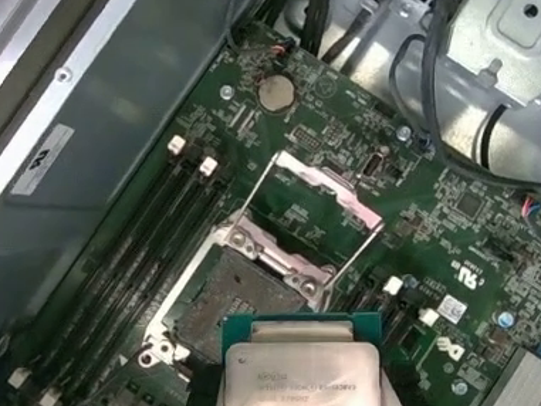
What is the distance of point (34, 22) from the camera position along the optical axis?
13.25 inches

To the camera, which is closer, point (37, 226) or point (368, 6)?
point (37, 226)

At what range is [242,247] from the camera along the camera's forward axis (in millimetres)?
306

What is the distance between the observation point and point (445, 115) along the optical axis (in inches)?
12.77

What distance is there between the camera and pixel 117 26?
6.53 inches

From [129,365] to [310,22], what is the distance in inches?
8.54

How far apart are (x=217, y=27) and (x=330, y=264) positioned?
14.0cm

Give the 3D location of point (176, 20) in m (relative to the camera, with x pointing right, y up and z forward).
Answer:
(-0.039, 0.076, 0.230)

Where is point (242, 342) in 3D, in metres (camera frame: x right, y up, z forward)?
(-0.008, -0.039, 0.160)

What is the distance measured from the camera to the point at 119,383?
0.311m

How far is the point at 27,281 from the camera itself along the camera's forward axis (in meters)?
0.281

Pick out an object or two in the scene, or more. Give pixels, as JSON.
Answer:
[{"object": "cpu cover", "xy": [328, 186]}]

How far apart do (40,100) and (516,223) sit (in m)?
0.252

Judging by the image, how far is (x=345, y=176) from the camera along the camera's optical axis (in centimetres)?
31.1

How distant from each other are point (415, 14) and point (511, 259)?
0.148 m

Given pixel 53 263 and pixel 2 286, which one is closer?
pixel 2 286

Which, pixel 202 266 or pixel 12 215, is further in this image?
pixel 202 266

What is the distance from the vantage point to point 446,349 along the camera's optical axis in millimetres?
308
